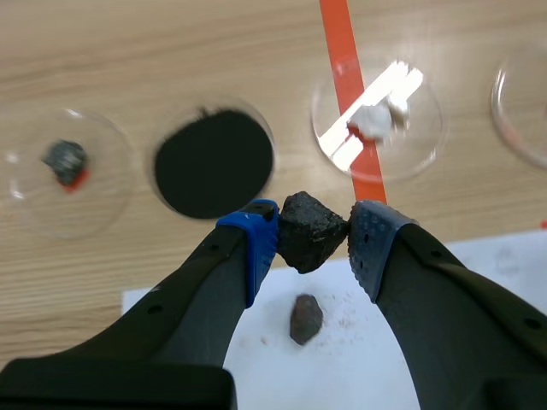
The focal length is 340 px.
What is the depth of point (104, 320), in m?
0.218
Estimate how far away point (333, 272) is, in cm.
21.8
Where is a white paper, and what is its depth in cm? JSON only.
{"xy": [402, 376], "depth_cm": 20.6}
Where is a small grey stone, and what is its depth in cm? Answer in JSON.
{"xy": [67, 160], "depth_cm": 21.8}
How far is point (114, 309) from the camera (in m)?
0.218
